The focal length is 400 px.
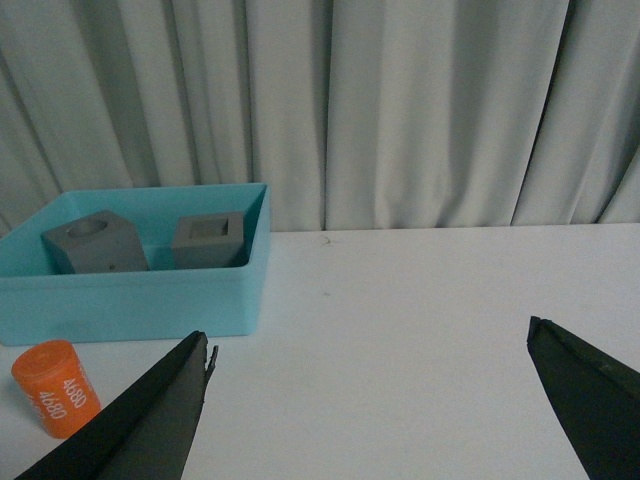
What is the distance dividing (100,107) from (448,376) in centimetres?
58.8

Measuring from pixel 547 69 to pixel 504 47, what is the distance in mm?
68

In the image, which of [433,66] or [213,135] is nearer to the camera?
[433,66]

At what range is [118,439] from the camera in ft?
0.213

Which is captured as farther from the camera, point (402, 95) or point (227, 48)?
point (402, 95)

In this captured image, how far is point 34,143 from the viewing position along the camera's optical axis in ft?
1.987

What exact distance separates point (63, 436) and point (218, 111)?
42.9cm

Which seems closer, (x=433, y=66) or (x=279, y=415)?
(x=279, y=415)

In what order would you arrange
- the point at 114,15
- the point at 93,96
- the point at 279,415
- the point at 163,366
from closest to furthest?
1. the point at 163,366
2. the point at 279,415
3. the point at 114,15
4. the point at 93,96

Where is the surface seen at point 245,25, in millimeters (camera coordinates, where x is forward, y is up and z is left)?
(521, 289, 99)

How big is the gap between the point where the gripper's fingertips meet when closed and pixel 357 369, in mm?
347

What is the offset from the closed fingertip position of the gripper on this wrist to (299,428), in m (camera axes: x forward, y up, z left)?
(0.268, -0.148, 0.028)

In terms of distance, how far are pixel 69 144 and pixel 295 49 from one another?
0.367 m

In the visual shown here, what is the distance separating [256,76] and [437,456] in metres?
0.493

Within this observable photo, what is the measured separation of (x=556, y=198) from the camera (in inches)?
25.45

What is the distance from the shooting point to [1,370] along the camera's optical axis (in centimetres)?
43.6

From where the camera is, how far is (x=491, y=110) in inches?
22.26

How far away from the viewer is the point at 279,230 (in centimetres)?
69.0

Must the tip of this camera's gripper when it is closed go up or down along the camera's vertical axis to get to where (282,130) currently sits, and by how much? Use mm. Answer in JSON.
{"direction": "up", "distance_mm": 192}

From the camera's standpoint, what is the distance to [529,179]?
63.4 cm

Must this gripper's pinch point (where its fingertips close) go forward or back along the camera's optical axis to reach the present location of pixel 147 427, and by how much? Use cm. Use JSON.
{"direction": "back", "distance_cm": 2.9}

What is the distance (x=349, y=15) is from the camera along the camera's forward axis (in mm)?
498

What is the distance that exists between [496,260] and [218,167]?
0.448 metres

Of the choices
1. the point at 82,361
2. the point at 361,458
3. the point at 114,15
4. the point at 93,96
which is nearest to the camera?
the point at 361,458

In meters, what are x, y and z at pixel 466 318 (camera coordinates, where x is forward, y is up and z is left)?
(0.492, -0.092, -0.181)

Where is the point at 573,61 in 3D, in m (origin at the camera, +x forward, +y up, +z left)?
(0.526, 0.245, -0.337)

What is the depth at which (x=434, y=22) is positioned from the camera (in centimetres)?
51.8
